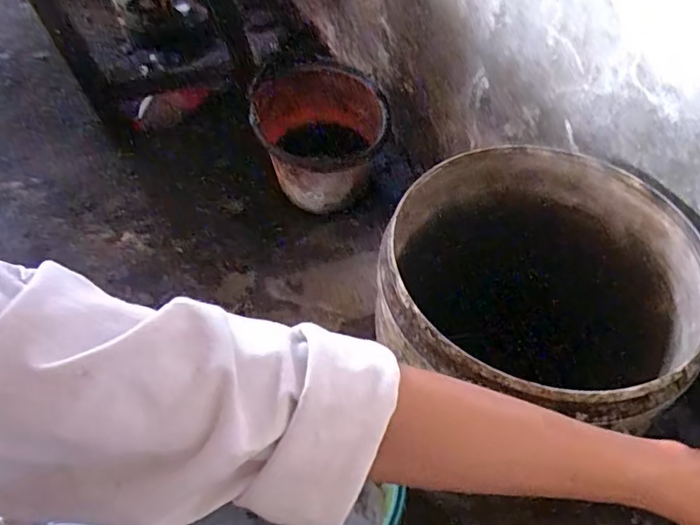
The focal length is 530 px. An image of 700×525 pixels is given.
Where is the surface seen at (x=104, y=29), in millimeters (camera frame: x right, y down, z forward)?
(-692, -662, 1569)

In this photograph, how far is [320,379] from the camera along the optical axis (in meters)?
0.265

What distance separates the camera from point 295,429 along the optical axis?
0.843 ft

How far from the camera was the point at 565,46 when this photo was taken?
2.075 ft

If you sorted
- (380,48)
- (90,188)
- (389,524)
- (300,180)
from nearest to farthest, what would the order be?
1. (389,524)
2. (300,180)
3. (380,48)
4. (90,188)

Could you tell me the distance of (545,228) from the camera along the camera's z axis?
2.015 feet

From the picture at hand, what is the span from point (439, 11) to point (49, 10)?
3.459 feet

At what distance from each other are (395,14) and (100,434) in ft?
3.338

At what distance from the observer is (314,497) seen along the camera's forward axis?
0.269 metres

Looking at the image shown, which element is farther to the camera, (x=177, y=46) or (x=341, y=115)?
(x=177, y=46)

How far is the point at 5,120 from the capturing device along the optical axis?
137.3cm

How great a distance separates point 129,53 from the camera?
1.566 metres

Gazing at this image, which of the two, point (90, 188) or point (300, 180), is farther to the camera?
point (90, 188)

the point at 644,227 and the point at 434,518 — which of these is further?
the point at 434,518

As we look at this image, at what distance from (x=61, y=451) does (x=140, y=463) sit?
3.3 cm

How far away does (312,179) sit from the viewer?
0.976 metres

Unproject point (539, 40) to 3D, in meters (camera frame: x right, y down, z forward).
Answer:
(0.240, -0.281, 0.652)

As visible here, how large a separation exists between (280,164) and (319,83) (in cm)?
20.6

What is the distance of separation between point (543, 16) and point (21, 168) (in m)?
1.250

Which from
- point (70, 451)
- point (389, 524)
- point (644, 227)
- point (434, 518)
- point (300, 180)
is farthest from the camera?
point (300, 180)

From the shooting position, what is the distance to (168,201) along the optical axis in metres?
1.326

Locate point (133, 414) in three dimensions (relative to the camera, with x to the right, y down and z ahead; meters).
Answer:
(-0.092, 0.065, 0.236)

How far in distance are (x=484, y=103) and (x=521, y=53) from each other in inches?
5.51
